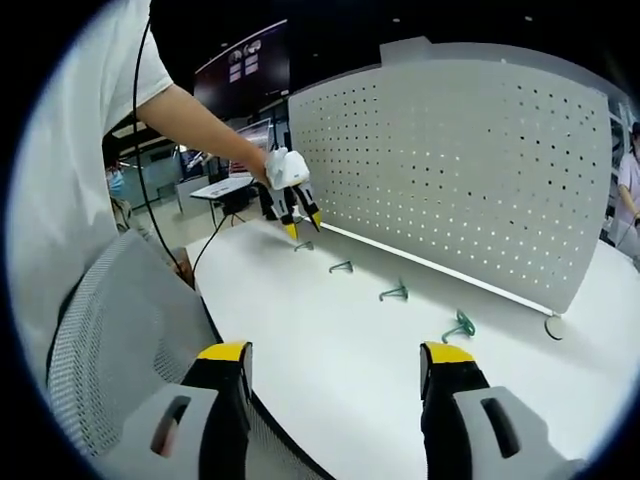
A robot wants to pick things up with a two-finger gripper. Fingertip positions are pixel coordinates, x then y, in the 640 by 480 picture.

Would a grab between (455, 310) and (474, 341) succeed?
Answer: Yes

